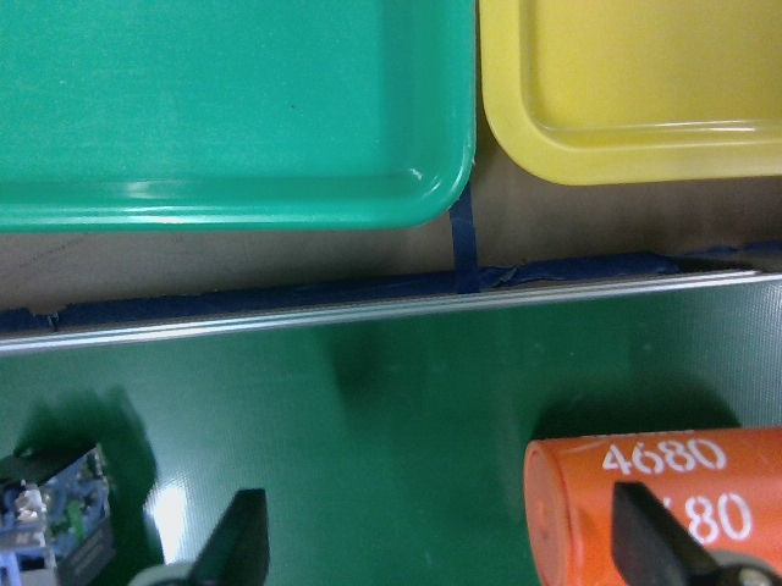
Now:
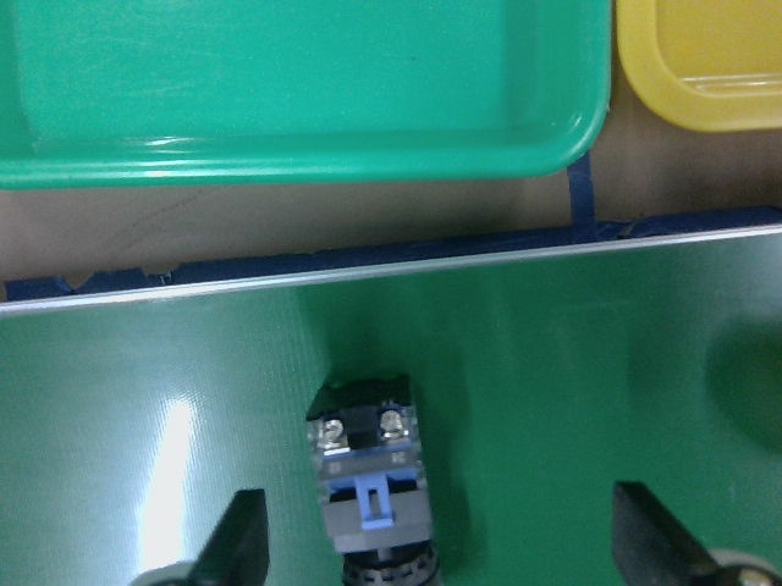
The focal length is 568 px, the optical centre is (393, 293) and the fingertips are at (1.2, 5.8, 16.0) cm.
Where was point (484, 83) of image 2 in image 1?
[364, 131]
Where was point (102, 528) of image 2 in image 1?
out of view
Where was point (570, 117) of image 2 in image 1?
[438, 170]
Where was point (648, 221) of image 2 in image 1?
[530, 266]
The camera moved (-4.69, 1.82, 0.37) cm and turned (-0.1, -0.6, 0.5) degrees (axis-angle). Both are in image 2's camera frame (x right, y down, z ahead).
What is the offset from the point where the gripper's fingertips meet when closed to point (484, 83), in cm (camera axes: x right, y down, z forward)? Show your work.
In image 1: (364, 131)
Lens distortion: small
Corrected for the turn = (364, 131) rotated by (0.1, 0.6, -0.5) degrees = (369, 130)
Disparity in x = 369 - 484 = -115 px
Pixels from centre = 369 - 393 = -24 px
Depth = (focal length * move right - pixels from centre * move ahead) / disparity = (568 * (-4.69) - (-24) * 0.37) / (-115) = (-2663.92 - (-8.88)) / (-115) = -2655.04 / (-115) = 23.1 cm
Right of the camera = (x - centre x) * depth / focal length = (484 - 393) * 23.1 / 568 = 3.7 cm
Down from the camera = (y - centre y) * depth / focal length = (83 - 293) * 23.1 / 568 = -8.5 cm
From the fingertips = (right, down, depth) - fingertips = (3.7, -8.5, 23.1) - (1.2, 5.8, 16.0) = (2.5, -14.3, 7.1) cm
Is that point where the fingertips would close? no
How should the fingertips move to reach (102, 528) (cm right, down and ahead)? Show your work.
In image 1: out of view, so can't triangulate
Estimated depth ≈ 19.0 cm
Right of the camera = (x - centre x) * depth / focal length = (102 - 393) * 19.0 / 568 = -9.7 cm
Down from the camera = (y - centre y) * depth / focal length = (528 - 293) * 19.0 / 568 = 7.9 cm
From the fingertips = (right, down, depth) - fingertips = (-9.7, 7.9, 19.0) - (1.2, 5.8, 16.0) = (-10.9, 2.1, 3.0) cm
Is that point where the fingertips would close? no
